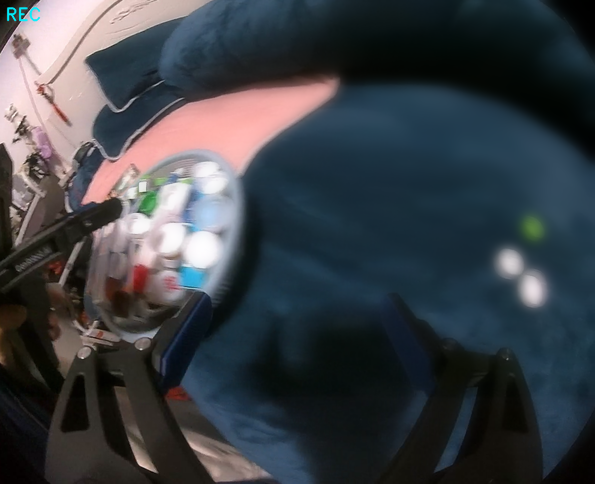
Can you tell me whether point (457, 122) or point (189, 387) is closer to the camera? Closer: point (189, 387)
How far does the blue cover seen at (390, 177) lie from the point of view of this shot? The blue cover seen at (390, 177) sits about 10.2 inches away.
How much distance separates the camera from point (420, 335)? The camera is 3.1 inches from point (420, 335).
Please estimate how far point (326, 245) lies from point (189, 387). Somewhere around 9.1 inches.
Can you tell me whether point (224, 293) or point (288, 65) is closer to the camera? Looks like point (224, 293).
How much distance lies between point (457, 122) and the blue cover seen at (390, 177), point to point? It's about 7.8 inches.
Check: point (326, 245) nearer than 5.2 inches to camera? no
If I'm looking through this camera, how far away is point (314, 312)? I'd estimate 8.4 inches.
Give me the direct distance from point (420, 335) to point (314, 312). It's about 5.6 inches.
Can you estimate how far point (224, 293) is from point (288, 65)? My estimate is 18.6 inches.
